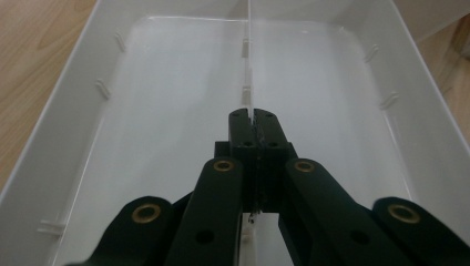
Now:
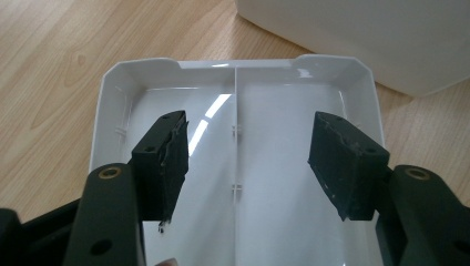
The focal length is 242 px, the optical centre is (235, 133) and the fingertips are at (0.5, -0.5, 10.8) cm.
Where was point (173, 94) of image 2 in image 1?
[173, 26]
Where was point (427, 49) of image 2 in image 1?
out of view
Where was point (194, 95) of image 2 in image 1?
[195, 29]
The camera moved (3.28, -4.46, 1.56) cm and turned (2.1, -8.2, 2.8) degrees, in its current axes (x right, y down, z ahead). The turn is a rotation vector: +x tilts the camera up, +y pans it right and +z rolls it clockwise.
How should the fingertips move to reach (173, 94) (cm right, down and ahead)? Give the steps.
Same point in image 1: (173, 26)
Lens distortion: small
Without the rotation = (173, 26) rotated by (-2.1, 8.2, -2.8) degrees = (205, 41)
Disparity in y = 41 - 94 = -53 px
Pixels from centre = 41 - 133 = -92 px
Depth = (focal length * move down - pixels from centre * move ahead) / disparity = (242 * (-4.46) - (-92) * 1.56) / (-53) = (-1079.32 - (-143.52)) / (-53) = -935.8 / (-53) = 17.7 cm
Right of the camera = (x - centre x) * depth / focal length = (173 - 235) * 17.7 / 242 = -4.5 cm
Down from the camera = (y - centre y) * depth / focal length = (94 - 133) * 17.7 / 242 = -2.9 cm
From the fingertips = (right, down, depth) - fingertips = (-4.5, -2.9, 17.7) - (0.5, -0.5, 10.8) = (-5.0, -2.4, 6.9) cm
Between the fingers? no
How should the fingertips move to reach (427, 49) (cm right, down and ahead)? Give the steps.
Same point in image 1: out of view, so can't triangulate
Depth by eye ~ 12.7 cm
Right of the camera ~ 10.2 cm
Down from the camera ~ -4.5 cm
From the fingertips = (right, down, depth) - fingertips = (10.2, -4.5, 12.7) - (0.5, -0.5, 10.8) = (9.7, -4.0, 1.9) cm
Between the fingers? no
